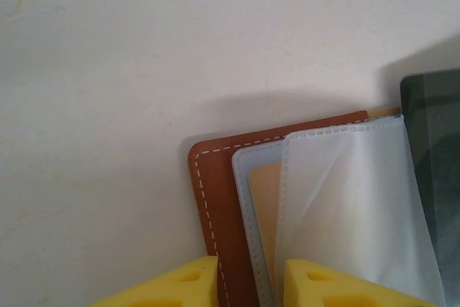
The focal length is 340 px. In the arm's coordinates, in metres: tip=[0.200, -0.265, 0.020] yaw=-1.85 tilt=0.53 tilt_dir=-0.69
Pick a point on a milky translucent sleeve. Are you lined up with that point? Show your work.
Milky translucent sleeve: pixel (351, 210)
Where the gripper would land: (251, 271)
Offset right in the image ≈ 0.030 m
Offset up in the image ≈ 0.017 m
Image right, in the arm's axes = (cos(yaw), sin(yaw)) = (cos(-1.85), sin(-1.85)) = (-0.276, -0.961)
Image up, in the arm's axes = (-sin(yaw), cos(yaw)) = (0.961, -0.276)
Move = offset right * image right + offset up * image up = 0.030 * (-0.276, -0.961) + 0.017 * (0.961, -0.276) = (0.008, -0.034) m
Goal = tip + move = (0.200, -0.265) + (0.008, -0.034) = (0.208, -0.299) m
Distance to move = sqrt(0.008^2 + (-0.034)^2) = 0.035 m
Lined up (within 0.02 m)? 0.035 >= 0.02, so no
